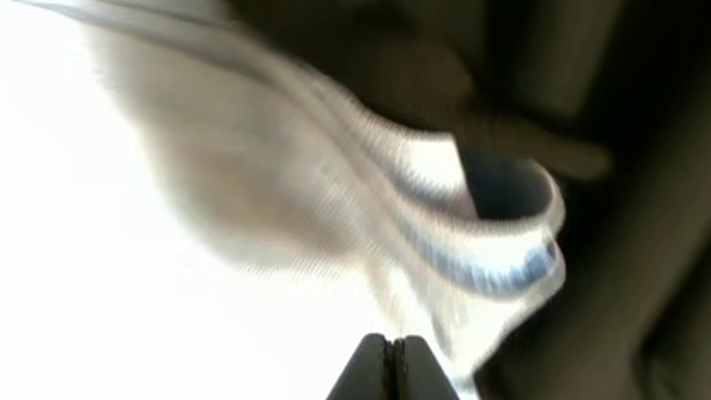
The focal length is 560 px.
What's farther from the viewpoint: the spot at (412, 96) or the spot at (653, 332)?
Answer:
The spot at (653, 332).
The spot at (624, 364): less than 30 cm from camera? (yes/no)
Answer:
Yes.
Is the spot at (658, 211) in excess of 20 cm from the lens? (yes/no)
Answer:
No.
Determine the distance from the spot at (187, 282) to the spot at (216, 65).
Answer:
4.8 cm.
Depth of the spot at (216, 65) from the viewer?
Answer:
9.6 cm.
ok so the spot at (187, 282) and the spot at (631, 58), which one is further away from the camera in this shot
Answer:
The spot at (187, 282).
